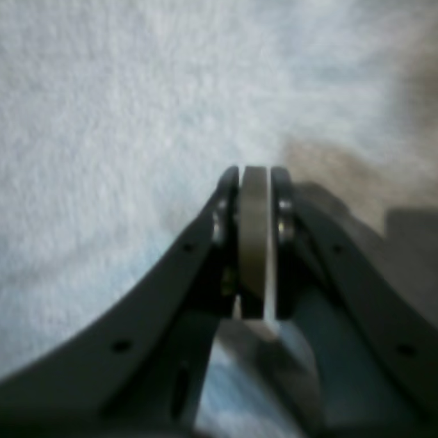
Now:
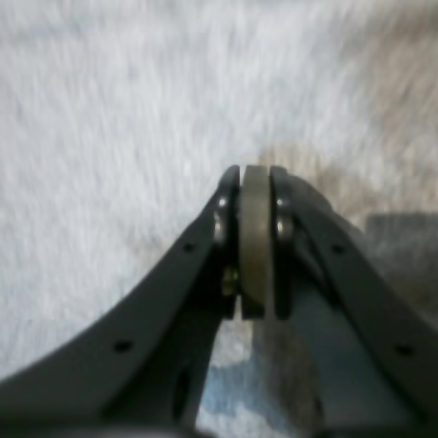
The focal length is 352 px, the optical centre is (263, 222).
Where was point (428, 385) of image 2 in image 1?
on the gripper
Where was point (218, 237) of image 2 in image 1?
on the gripper
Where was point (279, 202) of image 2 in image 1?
on the gripper
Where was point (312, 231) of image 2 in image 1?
on the gripper
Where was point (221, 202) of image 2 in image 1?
on the gripper
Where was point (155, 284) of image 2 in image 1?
on the gripper
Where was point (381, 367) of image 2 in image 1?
on the gripper
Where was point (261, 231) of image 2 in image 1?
moved
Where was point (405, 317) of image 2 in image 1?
on the gripper
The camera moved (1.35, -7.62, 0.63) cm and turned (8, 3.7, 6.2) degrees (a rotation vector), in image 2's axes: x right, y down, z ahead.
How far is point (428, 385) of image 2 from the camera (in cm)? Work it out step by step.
Same point in image 1: it moves with the camera, so can't triangulate
Depth ≈ 5.0 cm
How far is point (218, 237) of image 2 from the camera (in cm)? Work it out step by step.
Same point in image 1: it moves with the camera, so can't triangulate
Depth ≈ 8.9 cm
